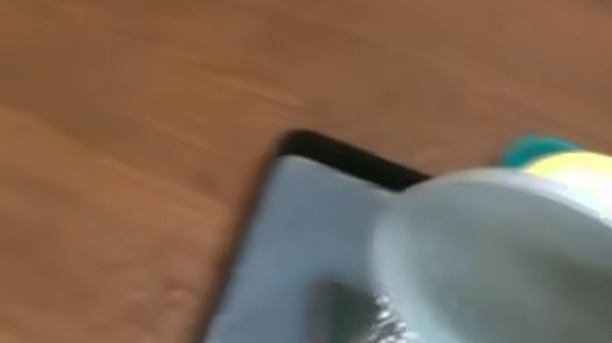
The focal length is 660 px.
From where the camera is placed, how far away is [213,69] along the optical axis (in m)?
0.583

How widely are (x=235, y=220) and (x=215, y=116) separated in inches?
3.85

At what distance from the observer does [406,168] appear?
557 mm

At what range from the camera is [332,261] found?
1.703 feet

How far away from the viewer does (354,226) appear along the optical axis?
53.4 centimetres

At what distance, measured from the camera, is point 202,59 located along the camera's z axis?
1.924ft

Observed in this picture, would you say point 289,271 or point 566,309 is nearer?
point 566,309

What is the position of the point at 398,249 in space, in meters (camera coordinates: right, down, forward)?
(0.048, 0.041, 0.346)

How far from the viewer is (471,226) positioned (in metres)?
0.315

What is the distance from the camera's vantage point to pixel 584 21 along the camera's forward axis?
68.0 cm

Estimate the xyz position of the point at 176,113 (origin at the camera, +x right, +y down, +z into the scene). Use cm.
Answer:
(-11.0, -4.9, 55.8)

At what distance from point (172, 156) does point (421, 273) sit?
0.262 metres

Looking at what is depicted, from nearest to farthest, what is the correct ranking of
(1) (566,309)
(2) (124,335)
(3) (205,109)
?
(1) (566,309)
(2) (124,335)
(3) (205,109)

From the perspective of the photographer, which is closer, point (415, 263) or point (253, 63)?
point (415, 263)

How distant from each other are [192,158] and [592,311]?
334mm

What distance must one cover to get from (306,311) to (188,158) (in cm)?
15.9

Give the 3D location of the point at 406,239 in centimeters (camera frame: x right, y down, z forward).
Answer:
(5.2, 3.5, 33.9)

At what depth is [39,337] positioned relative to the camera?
0.460 meters

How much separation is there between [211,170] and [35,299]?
0.168 m

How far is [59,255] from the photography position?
0.488 meters

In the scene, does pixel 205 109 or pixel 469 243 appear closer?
pixel 469 243

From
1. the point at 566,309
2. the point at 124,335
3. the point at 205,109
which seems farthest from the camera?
the point at 205,109

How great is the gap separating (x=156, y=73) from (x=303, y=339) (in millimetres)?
262
